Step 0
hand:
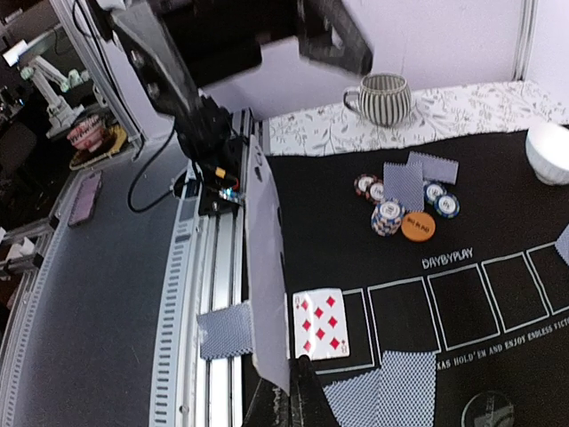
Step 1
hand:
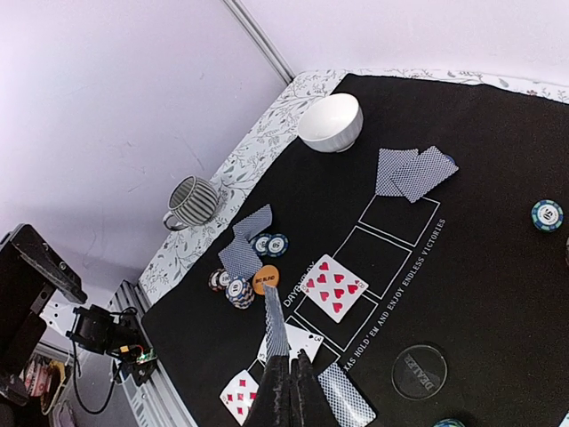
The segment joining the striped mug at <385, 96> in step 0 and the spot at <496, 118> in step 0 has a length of 0.252 m.
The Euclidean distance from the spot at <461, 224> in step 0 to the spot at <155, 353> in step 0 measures 0.453 m.
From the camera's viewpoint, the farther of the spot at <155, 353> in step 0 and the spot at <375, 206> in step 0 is the spot at <375, 206> in step 0.
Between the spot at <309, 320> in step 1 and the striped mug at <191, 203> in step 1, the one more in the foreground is the spot at <309, 320> in step 1.
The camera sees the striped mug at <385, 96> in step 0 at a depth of 0.483 m.
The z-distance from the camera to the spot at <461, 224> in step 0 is 0.371 m.
